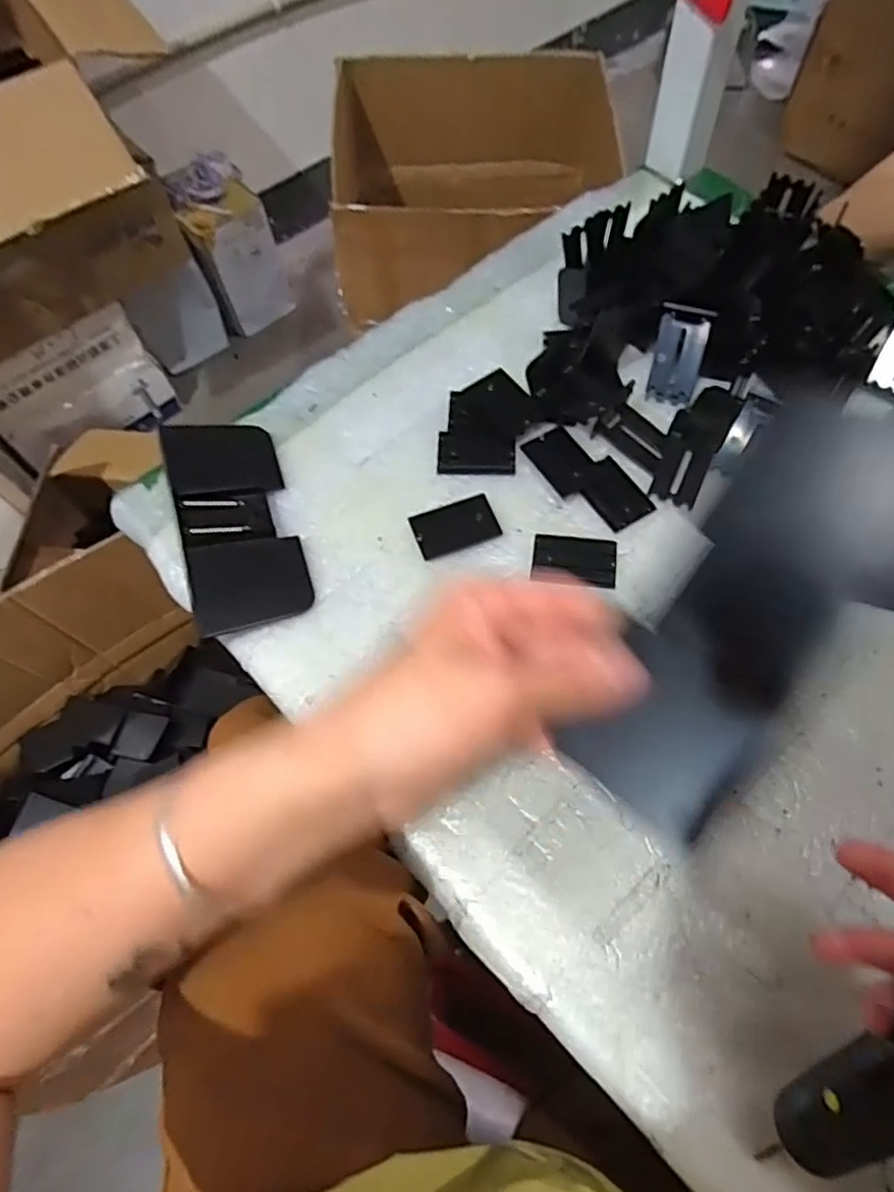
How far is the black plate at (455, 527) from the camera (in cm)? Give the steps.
Edges: (416, 541), (494, 514)
Real size ~ 5.6 cm
Size in pixels = sqrt((494 - 416)**2 + (541 - 514)**2) = 83 px
Focal length ~ 620 px
Distance = focal length * real size / size in pixels = 620 * 5.6 / 83 = 41.8 cm
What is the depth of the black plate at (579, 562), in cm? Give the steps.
Edges: (531, 558), (616, 564)
Real size ~ 5.6 cm
Size in pixels = sqrt((616 - 531)**2 + (564 - 558)**2) = 85 px
Distance = focal length * real size / size in pixels = 620 * 5.6 / 85 = 40.8 cm
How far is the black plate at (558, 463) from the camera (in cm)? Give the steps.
Edges: (535, 436), (582, 491)
Real size ~ 5.1 cm
Size in pixels = sqrt((582 - 535)**2 + (491 - 436)**2) = 72 px
Distance = focal length * real size / size in pixels = 620 * 5.1 / 72 = 43.9 cm
